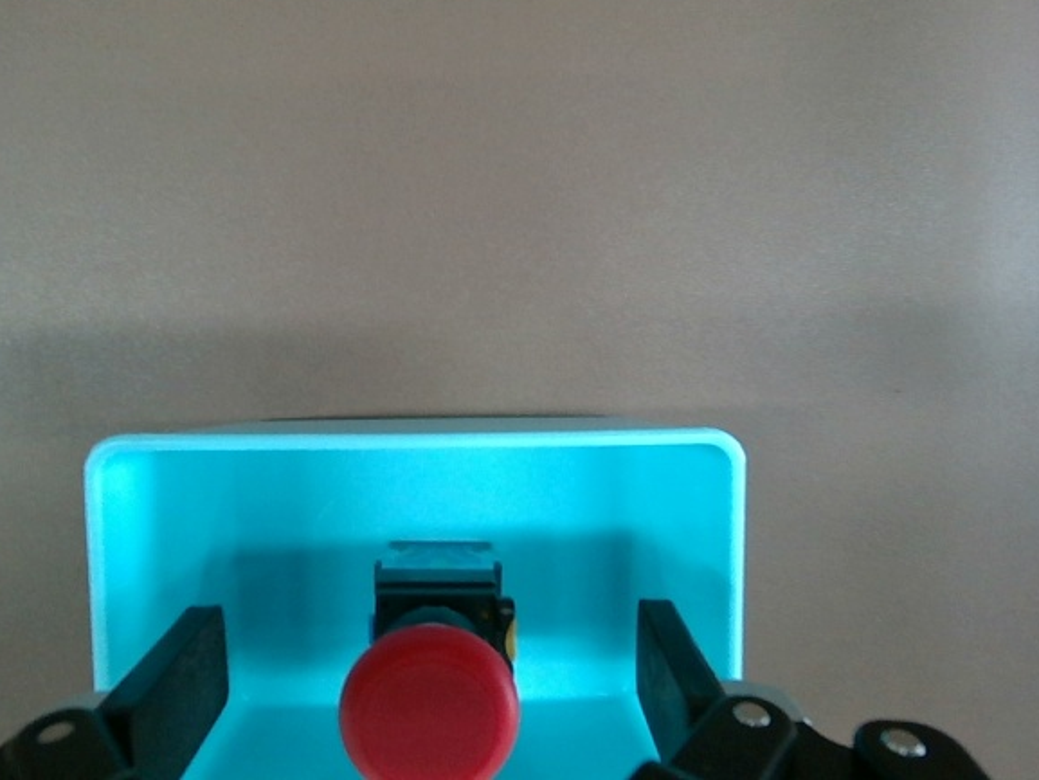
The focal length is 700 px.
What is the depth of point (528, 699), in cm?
22.5
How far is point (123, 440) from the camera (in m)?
0.147
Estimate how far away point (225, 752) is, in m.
0.199
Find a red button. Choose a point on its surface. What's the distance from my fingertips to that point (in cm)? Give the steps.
Where the fingertips would meet: pixel (435, 619), depth ~ 16.4 cm
Red button: pixel (427, 712), depth ~ 14.1 cm
Forward = object depth - fingertip depth = 14.1 - 16.4 = -2.3 cm
Right of the fingertips ~ 0.0 cm
Down from the fingertips ~ 1.0 cm
Straight-line distance = sqrt(forward**2 + right**2 + down**2) = sqrt((-2.3)**2 + 0.0**2 + 1.0**2) = 2.5 cm
